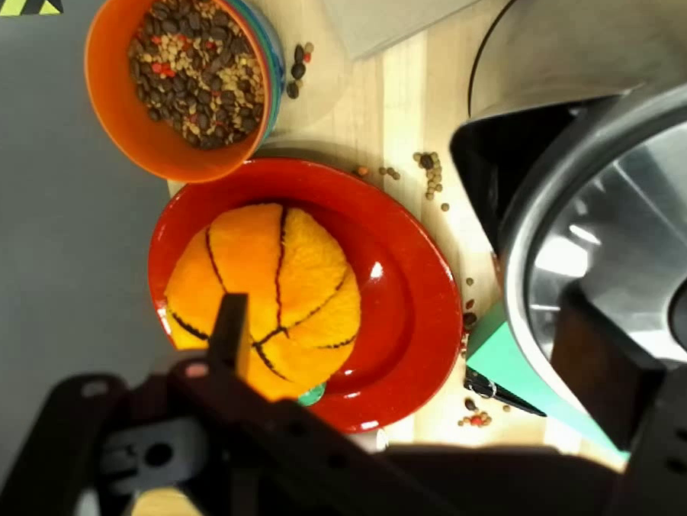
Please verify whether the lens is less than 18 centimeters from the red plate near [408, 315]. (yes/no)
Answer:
No
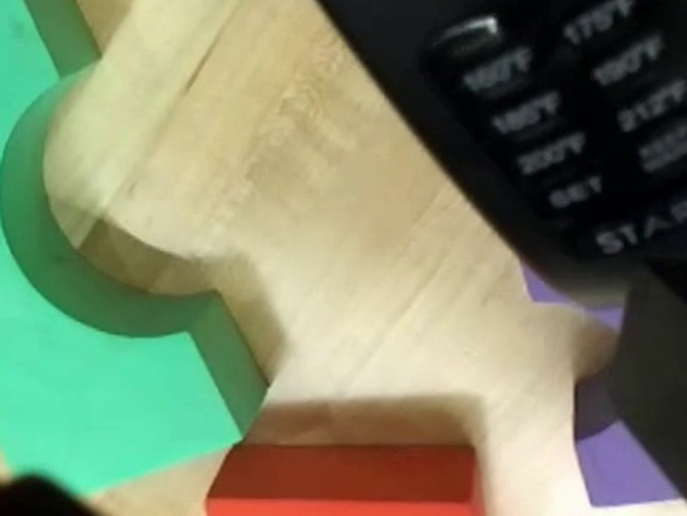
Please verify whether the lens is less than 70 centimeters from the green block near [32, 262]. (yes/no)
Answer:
Yes
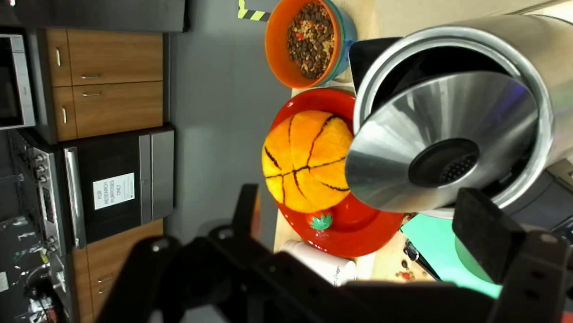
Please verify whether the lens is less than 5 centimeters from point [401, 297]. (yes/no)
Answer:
No
